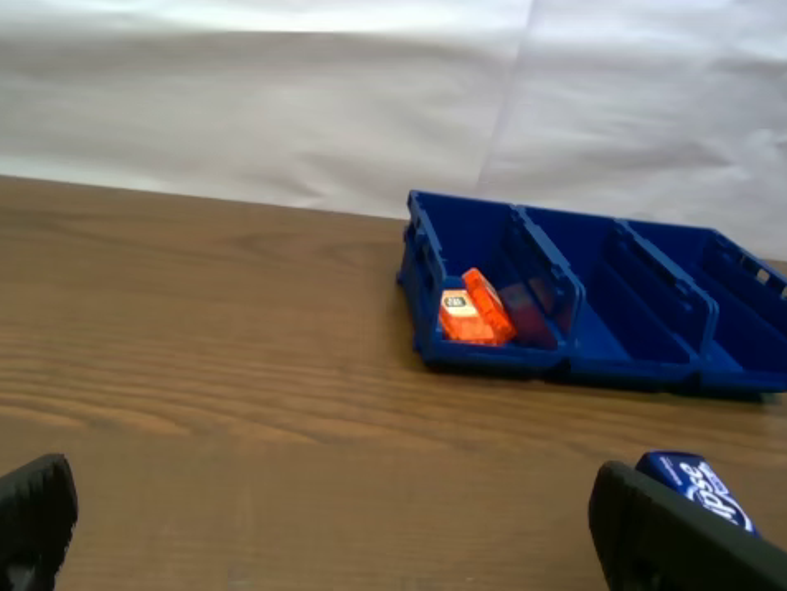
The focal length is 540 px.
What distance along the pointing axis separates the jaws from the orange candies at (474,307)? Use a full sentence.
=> The forward distance from the fingertips along the gripper's pointing direction to the orange candies at (474,307) is 30.5 cm.
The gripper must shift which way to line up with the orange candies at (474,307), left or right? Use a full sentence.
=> From the hand's current position, the orange candies at (474,307) are to the right.
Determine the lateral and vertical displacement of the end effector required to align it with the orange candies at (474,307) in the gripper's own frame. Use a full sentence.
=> Aligning the claw with the orange candies at (474,307) in the gripper's own frame takes 9.9 cm to the right and 12.1 cm down.
